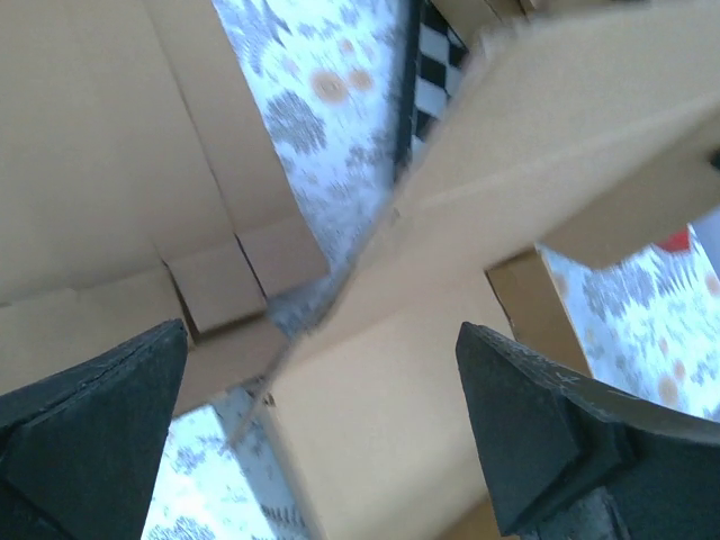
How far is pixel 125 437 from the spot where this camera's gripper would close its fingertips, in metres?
0.063

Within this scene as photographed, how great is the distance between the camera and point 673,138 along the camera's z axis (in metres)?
0.288

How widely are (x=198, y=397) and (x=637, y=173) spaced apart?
1.067 ft

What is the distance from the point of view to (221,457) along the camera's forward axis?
32.8 cm

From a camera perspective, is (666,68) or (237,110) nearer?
(666,68)

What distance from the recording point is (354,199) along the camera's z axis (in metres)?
0.442

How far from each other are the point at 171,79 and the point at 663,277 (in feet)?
2.094

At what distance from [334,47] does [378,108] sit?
0.074m

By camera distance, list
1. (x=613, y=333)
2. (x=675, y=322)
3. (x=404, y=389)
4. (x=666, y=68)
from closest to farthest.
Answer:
(x=666, y=68) → (x=404, y=389) → (x=613, y=333) → (x=675, y=322)

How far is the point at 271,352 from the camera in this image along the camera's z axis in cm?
34.1

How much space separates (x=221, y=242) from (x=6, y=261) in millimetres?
138

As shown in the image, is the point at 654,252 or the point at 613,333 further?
the point at 654,252

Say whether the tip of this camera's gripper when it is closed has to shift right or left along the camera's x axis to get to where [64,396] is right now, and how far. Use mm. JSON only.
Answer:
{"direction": "left", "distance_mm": 41}

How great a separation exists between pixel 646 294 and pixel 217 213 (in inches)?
21.44

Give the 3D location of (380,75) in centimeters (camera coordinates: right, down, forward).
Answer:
(2.1, -19.9, 49.9)

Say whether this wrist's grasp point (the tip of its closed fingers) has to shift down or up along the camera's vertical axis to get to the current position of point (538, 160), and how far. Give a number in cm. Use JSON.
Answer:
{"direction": "up", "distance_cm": 6.4}

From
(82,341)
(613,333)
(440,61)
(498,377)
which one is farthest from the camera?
(613,333)

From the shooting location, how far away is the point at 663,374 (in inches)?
23.82

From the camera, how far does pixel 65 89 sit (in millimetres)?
331

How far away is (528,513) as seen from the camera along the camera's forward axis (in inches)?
3.92

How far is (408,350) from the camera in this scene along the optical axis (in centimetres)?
42.9

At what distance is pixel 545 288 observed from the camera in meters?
0.449

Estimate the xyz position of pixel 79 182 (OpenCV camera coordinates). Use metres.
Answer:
(-0.194, -0.060, 0.320)

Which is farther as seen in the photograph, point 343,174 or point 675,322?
point 675,322

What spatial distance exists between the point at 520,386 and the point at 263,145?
13.37 inches

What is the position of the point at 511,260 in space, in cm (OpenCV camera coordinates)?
(14.1, -0.9, 46.3)

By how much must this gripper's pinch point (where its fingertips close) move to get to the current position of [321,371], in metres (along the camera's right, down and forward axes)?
(-0.019, 0.061, 0.234)
